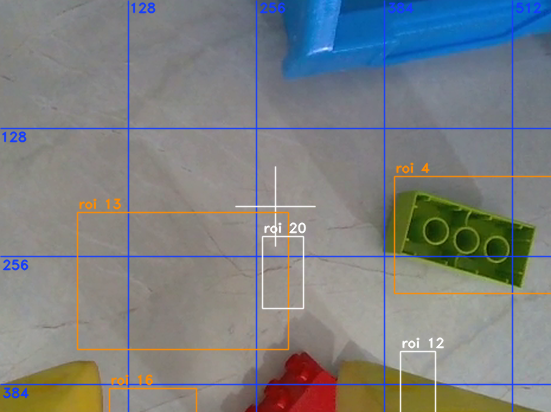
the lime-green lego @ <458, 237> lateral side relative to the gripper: right
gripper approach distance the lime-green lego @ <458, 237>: 134 millimetres
